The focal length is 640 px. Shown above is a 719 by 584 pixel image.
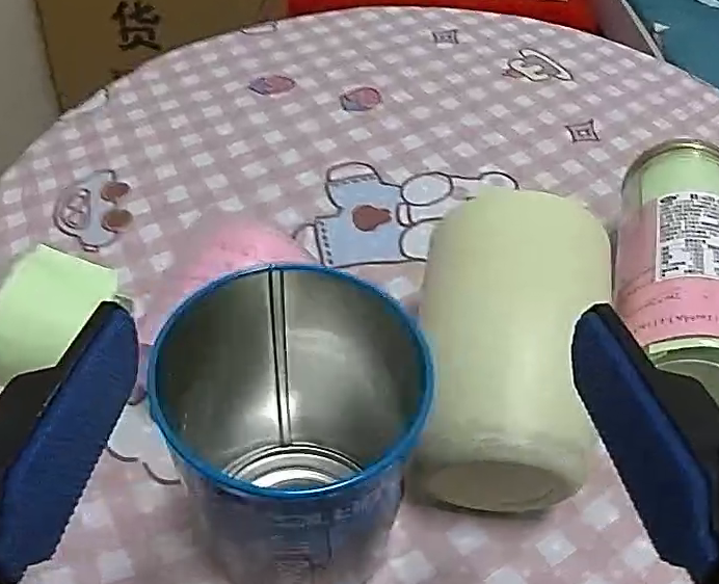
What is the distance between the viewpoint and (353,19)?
20.03 inches

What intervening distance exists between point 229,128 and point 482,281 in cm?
24.2

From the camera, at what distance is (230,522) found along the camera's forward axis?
0.500ft

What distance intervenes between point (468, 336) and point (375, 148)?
8.17 inches

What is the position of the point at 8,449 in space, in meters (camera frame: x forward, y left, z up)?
(0.077, 0.047, -0.024)

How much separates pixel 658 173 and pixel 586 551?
0.17m

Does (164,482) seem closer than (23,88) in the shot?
Yes

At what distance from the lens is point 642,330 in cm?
22.2

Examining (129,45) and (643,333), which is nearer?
(643,333)

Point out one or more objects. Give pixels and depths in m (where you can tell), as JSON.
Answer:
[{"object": "labelled jar", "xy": [694, 267], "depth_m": 0.228}, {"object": "cream cup", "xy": [507, 350], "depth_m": 0.205}, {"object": "blue metal cup", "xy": [291, 423]}]

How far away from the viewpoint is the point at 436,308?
223 mm

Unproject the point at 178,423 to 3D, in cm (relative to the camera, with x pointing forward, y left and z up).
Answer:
(16.0, 4.6, -3.5)

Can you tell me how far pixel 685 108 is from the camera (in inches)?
16.71

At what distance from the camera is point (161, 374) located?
15.5 centimetres

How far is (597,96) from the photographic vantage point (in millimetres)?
433

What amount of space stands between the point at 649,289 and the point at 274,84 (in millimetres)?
305

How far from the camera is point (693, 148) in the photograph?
0.28 meters

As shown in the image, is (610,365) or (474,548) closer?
(610,365)
